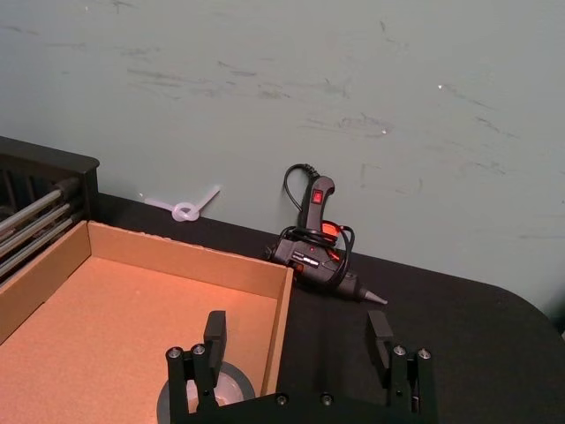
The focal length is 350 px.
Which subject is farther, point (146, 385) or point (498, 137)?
point (498, 137)

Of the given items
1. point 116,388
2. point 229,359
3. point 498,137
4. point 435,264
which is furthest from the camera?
point 435,264

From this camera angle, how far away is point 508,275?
416mm

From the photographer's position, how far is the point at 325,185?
1.224 ft

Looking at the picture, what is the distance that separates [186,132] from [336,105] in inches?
6.52

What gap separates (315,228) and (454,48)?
0.21 meters

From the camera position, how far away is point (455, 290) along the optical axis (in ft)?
1.34

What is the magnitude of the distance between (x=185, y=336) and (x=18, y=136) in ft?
1.11

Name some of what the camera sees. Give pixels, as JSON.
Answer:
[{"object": "silver tape", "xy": [231, 385]}]

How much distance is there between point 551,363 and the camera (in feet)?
1.10

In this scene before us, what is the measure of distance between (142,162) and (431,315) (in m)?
0.37

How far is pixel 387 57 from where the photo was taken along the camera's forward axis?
1.045 feet

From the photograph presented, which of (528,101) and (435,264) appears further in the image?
(435,264)

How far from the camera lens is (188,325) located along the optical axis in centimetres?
29.4

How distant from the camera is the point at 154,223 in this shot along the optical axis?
0.41 meters

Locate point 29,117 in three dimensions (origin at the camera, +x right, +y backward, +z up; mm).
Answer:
(-299, -403, 116)

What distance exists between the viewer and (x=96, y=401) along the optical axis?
0.23 metres

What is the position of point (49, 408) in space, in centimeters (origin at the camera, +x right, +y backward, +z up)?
(-14.9, -21.8, -12.1)
